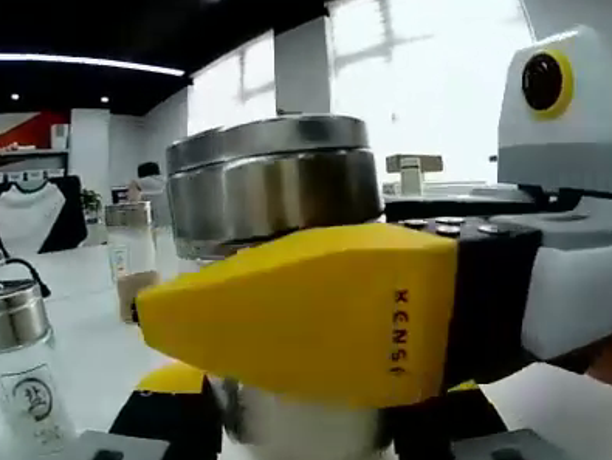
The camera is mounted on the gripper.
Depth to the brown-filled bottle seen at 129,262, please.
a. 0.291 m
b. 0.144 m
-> a.
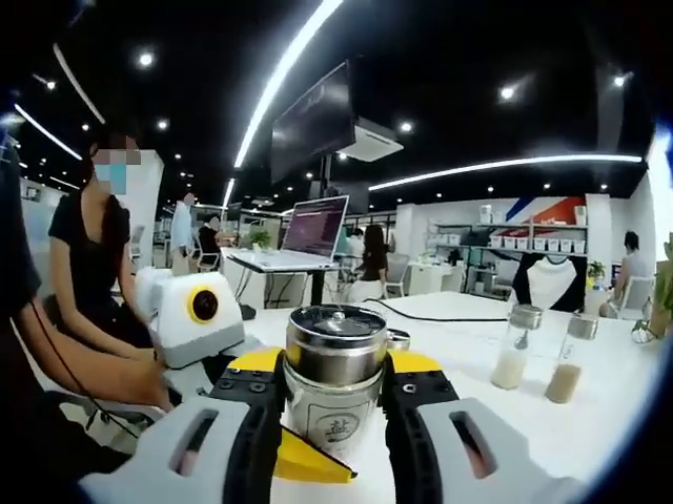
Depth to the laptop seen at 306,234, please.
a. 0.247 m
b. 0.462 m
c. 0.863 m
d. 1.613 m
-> c.
